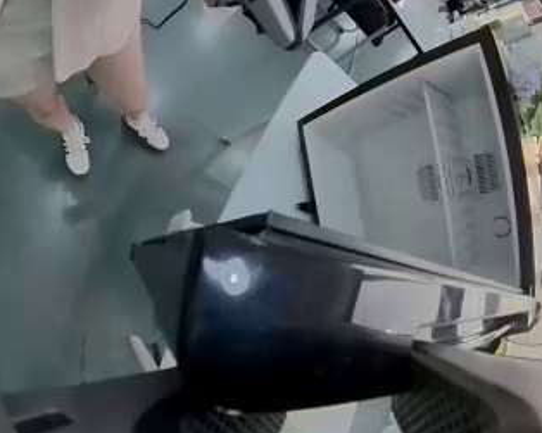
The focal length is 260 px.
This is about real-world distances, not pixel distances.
Pixel (111, 188) lies at a distance from pixel (480, 137) of about 1.29 meters.
In the real scene, pixel (183, 119) and pixel (487, 12) are separated by 6.30 meters, point to point.
Looking through the camera, pixel (183, 119) is about 1.26 meters away.
The camera is separated from pixel (480, 137) by 0.42 meters.
Relative to the camera, pixel (473, 175) sits at a depth of 0.44 meters.
Between pixel (111, 188) and pixel (292, 333), the object deeper in the scene is pixel (111, 188).
